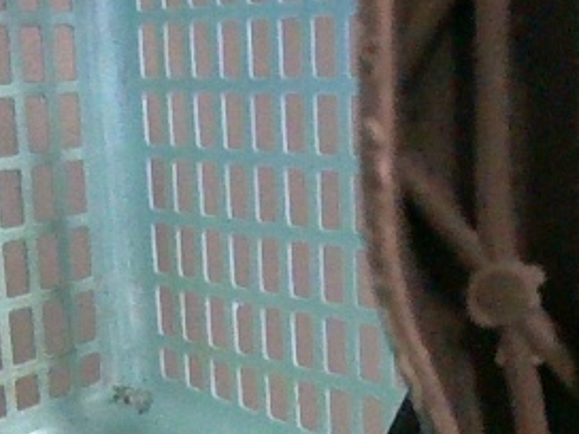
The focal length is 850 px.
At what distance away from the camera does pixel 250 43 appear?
30.9 cm

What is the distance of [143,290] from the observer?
0.377 metres

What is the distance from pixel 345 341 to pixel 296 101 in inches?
3.41

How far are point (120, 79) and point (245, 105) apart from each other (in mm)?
71

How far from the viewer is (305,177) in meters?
0.305

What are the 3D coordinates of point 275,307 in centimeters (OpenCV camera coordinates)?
(-0.4, 3.4, 32.7)

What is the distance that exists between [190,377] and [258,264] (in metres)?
0.068

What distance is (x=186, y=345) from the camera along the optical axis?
0.366 metres

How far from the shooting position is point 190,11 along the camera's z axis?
0.328m

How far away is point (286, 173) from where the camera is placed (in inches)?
12.22

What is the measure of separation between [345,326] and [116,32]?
15.6 cm

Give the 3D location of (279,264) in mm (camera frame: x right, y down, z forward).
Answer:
(-3, 17, 321)

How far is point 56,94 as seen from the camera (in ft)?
1.154

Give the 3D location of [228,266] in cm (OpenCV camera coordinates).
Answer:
(-2.3, 1.9, 34.1)

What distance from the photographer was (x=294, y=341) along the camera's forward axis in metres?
0.322

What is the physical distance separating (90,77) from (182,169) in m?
0.055

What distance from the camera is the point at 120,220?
1.227 ft

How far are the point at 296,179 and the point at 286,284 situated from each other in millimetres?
41
